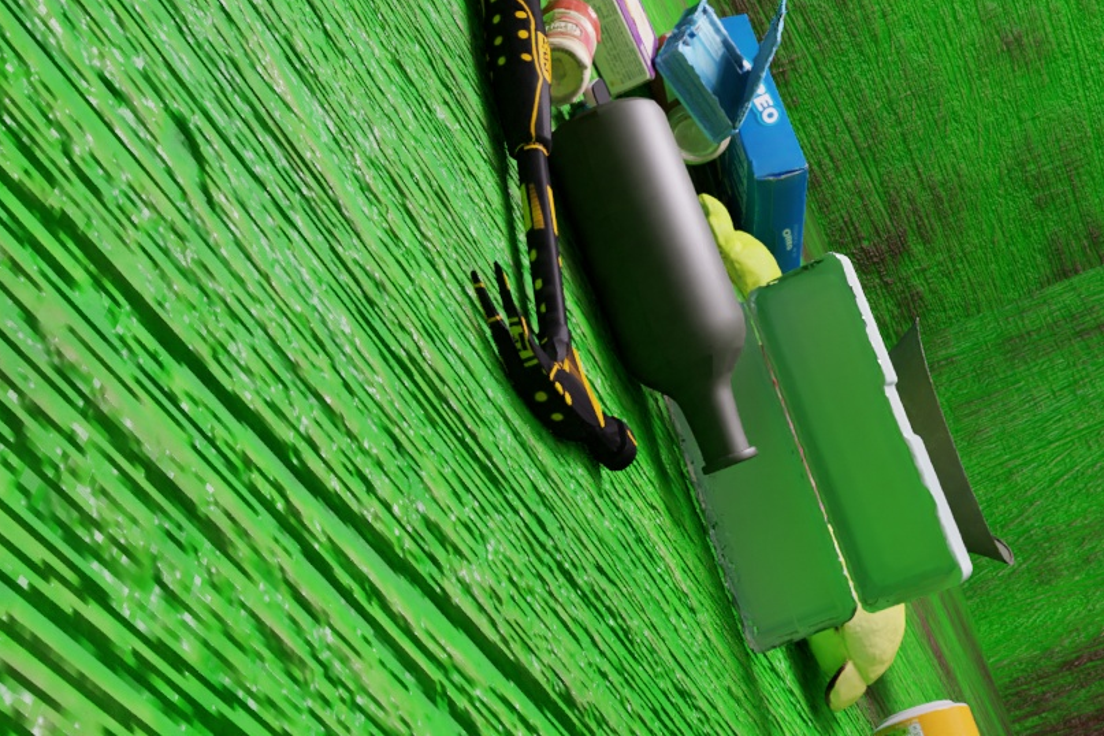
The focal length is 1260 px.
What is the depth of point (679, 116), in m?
1.184
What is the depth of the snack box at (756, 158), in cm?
131.6
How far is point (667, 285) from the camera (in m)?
0.657
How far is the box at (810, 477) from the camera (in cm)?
71.5
